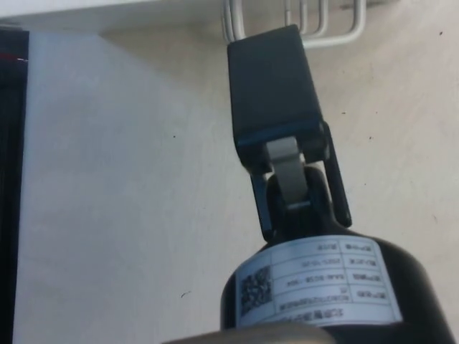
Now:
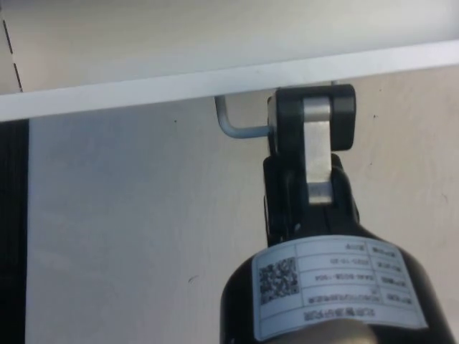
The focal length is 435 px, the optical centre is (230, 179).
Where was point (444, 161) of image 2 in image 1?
[435, 183]
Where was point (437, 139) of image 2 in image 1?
[430, 162]
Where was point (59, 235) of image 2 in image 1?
[51, 247]
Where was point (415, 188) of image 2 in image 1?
[407, 209]
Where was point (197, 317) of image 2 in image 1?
[188, 331]
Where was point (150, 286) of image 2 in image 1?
[142, 300]
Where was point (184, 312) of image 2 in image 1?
[175, 327]
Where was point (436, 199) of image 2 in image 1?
[426, 220]
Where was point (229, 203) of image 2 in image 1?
[225, 219]
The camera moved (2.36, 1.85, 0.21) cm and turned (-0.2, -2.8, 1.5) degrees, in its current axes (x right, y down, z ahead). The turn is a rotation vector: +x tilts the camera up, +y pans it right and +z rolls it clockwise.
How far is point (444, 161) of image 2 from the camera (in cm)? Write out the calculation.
Same point in image 1: (435, 183)
Lens distortion: small
Corrected for the turn = (435, 183) rotated by (0.2, 2.8, -1.5) degrees = (462, 176)
Parallax in x = 462 − 444 = 18 px
Pixels from centre = 462 − 230 = 232 px
Depth = (focal length × move right − pixels from centre × move ahead) / parallax = (435 × 2.36 − 232 × 0.21) / 18 = (1026.6 − 48.72) / 18 = 977.88 / 18 = 54.3 cm
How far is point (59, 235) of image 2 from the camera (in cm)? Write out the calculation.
Same point in image 1: (51, 247)
Lens distortion: small
Corrected for the turn = (51, 247) rotated by (0.2, 2.8, -1.5) degrees = (77, 249)
Parallax in x = 77 − 59 = 18 px
Pixels from centre = 77 − 230 = -153 px
Depth = (focal length × move right − pixels from centre × move ahead) / parallax = (435 × 2.36 − (-153) × 0.21) / 18 = (1026.6 − (-32.13)) / 18 = 1058.73 / 18 = 58.8 cm
